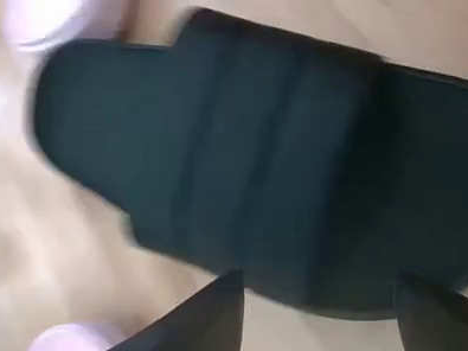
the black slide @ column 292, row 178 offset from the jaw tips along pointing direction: 2.3 centimeters
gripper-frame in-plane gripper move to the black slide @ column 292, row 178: 0.9 centimeters to the left, then 2.4 centimeters up
